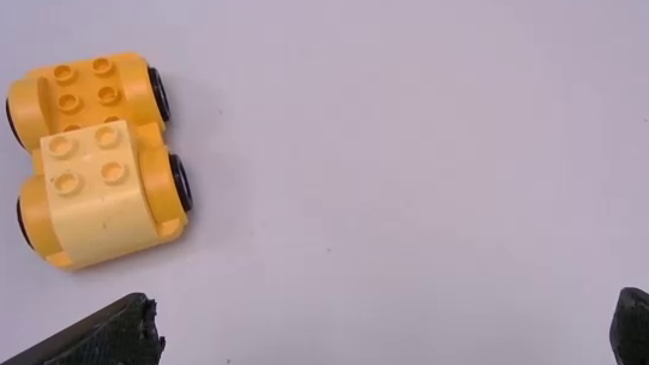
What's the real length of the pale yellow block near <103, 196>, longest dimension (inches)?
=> 2.0 in.
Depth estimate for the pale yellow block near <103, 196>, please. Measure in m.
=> 0.177 m.
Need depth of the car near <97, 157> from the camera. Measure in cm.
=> 18.2 cm.
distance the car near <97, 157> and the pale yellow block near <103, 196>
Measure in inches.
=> 0.6 in.
